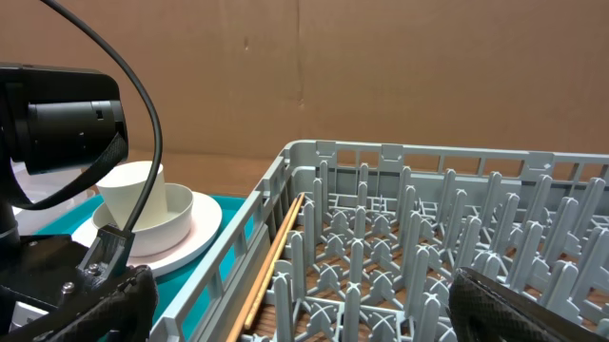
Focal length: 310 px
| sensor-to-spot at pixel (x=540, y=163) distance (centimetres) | 40.1 |
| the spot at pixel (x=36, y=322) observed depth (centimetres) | 6.1 |
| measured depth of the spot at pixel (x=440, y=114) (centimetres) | 54.3 |
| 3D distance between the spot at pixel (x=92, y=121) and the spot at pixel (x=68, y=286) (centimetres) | 10.0 |
